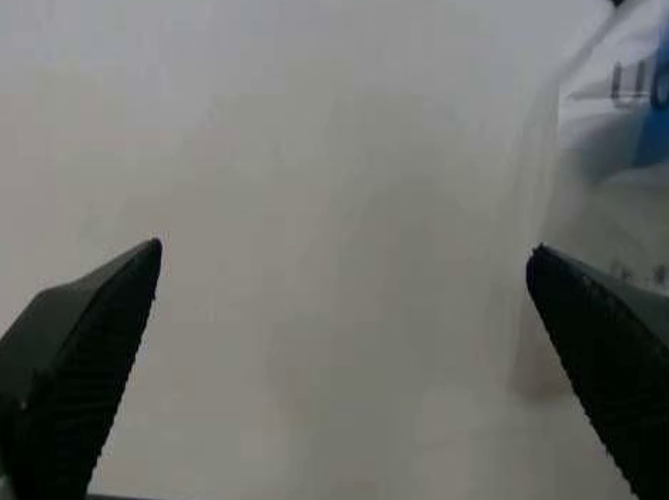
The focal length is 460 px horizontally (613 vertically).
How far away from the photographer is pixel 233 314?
0.498 meters

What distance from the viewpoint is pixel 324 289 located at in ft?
1.603

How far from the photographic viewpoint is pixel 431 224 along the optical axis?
18.41 inches

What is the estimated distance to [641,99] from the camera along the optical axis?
0.421m

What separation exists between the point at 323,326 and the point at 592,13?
32.9cm

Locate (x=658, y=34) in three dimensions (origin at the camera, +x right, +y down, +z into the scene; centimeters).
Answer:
(27.1, -13.6, 40.7)

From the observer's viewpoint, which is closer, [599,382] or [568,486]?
[599,382]

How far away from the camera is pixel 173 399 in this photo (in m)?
0.531

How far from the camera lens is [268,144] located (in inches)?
17.54

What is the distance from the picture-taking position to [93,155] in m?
0.450

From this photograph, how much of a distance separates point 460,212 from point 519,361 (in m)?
0.145

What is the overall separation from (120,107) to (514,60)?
1.206 feet

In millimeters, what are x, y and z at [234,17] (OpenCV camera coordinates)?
(-90, -157, 414)

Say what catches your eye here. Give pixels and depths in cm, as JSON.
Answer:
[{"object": "bag", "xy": [665, 126], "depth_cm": 42.7}]

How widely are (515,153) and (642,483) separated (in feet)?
1.264

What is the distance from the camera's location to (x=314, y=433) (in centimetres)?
54.1

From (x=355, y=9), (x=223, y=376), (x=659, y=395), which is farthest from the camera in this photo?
(x=223, y=376)

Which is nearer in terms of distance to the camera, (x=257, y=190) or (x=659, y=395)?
(x=659, y=395)
